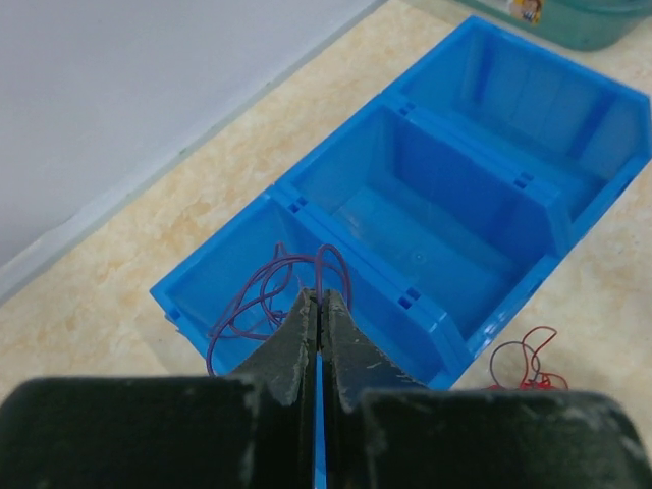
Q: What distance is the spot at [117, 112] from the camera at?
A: ~530 millimetres
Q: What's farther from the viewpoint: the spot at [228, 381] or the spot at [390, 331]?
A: the spot at [390, 331]
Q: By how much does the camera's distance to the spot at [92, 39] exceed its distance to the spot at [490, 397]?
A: ~427 millimetres
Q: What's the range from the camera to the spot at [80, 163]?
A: ~537 millimetres
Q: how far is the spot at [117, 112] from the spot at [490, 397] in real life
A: ~590 millimetres
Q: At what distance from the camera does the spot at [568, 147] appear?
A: ~506 millimetres
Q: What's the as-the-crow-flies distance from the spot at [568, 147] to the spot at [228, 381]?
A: ~566 millimetres
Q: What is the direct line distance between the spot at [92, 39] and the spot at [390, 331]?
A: ~435 millimetres
